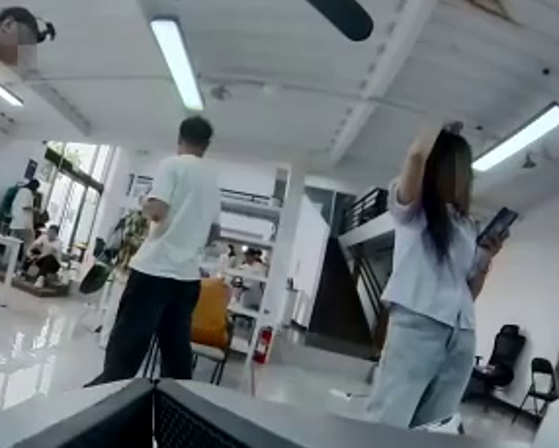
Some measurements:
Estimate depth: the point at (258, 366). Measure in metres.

3.337 m.

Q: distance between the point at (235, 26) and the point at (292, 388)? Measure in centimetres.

338.0 cm.

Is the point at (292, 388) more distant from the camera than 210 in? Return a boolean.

False

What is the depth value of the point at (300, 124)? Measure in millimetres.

3751 mm.

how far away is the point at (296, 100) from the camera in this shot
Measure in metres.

3.272 m.

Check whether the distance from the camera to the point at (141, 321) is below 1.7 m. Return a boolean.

True

